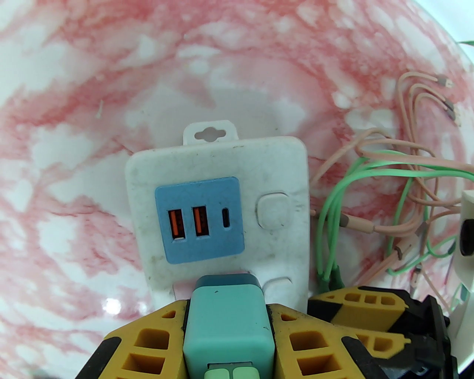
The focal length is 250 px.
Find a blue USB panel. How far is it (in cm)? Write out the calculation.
Position in the image: (200, 221)
Edge pixels: (159, 226), (241, 215)
Size in the image = sqrt((241 - 159)**2 + (226 - 215)**2) = 83 px
Physical size ~ 3.4 cm
Depth = focal length * physical size / size in the image = 250 * 3.4 / 83 = 10.2 cm
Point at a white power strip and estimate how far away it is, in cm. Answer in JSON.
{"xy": [218, 167], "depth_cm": 9.8}
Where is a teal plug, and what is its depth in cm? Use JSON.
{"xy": [226, 297], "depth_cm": 7.9}
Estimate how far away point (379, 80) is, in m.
0.14
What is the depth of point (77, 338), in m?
0.13
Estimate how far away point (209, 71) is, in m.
0.12
